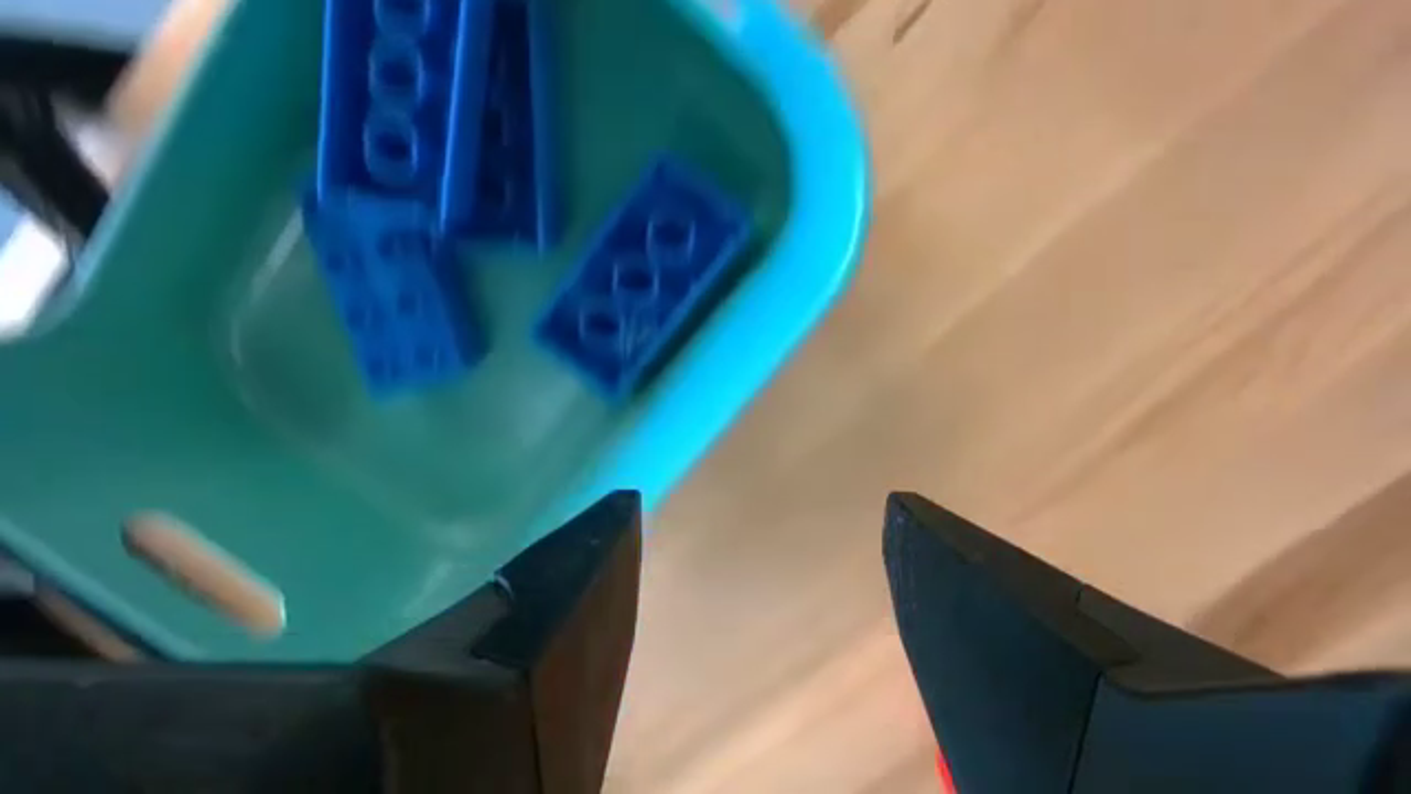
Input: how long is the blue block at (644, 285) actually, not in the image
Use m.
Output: 0.065m.
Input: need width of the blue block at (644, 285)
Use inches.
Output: 1.4in.
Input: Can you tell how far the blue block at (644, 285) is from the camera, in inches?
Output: 8.0in.
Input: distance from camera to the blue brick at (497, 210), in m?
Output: 0.193m.
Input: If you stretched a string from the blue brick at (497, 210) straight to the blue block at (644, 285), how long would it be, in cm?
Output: 4.5cm.
